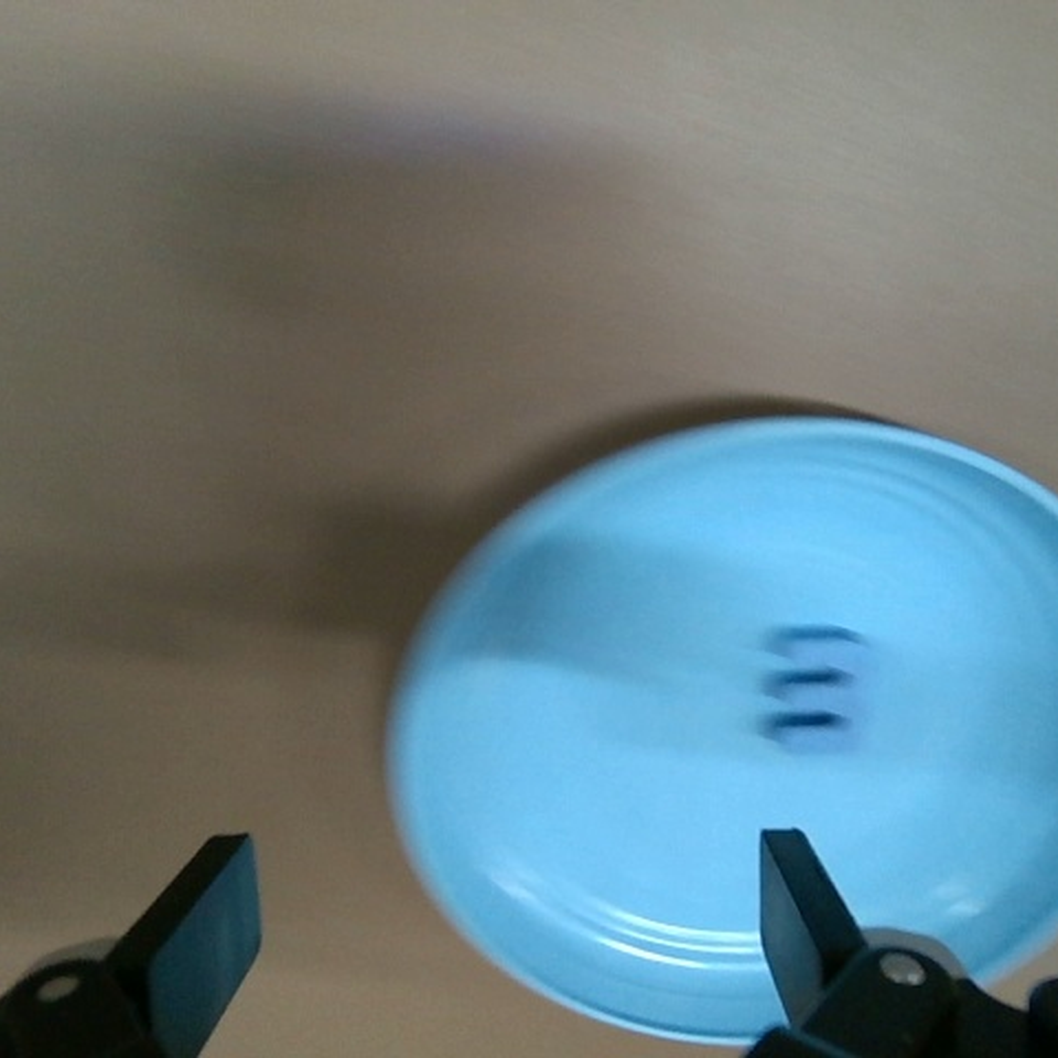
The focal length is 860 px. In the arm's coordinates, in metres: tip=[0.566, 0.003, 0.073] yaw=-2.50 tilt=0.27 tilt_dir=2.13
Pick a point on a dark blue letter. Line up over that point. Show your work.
Dark blue letter: at (812, 679)
Going straight down, the gripper lands at: (529, 659)
Offset right in the image: about 0.077 m
Offset up in the image: about -0.007 m
Image right, in the arm's axes = (cos(yaw), sin(yaw)) = (cos(-2.50), sin(-2.50)) = (-0.801, -0.598)
Image up, in the arm's axes = (-sin(yaw), cos(yaw)) = (0.598, -0.801)
Move = offset right * image right + offset up * image up = 0.077 * (-0.801, -0.598) + (-0.007) * (0.598, -0.801) = (-0.066, -0.040) m
Target = tip + move = (0.566, 0.003) + (-0.066, -0.040) = (0.500, -0.037) m
Length of the move = sqrt((-0.066)^2 + (-0.040)^2) = 0.077 m
Already lined up (within 0.02 m)? 0.077 >= 0.02, so no
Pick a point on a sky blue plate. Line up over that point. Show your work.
Sky blue plate: at (585, 706)
Going straight down, the gripper lands at: (529, 659)
Offset right in the image: about 0.015 m
Offset up in the image: about -0.016 m
Image right, in the arm's axes = (cos(yaw), sin(yaw)) = (cos(-2.50), sin(-2.50)) = (-0.801, -0.598)
Image up, in the arm's axes = (-sin(yaw), cos(yaw)) = (0.598, -0.801)
Move = offset right * image right + offset up * image up = 0.015 * (-0.801, -0.598) + (-0.016) * (0.598, -0.801) = (-0.022, 0.004) m
Target = tip + move = (0.566, 0.003) + (-0.022, 0.004) = (0.544, 0.007) m
Length of the move = sqrt((-0.022)^2 + 0.004^2) = 0.022 m
Already lined up (within 0.02 m)? 0.022 >= 0.02, so no
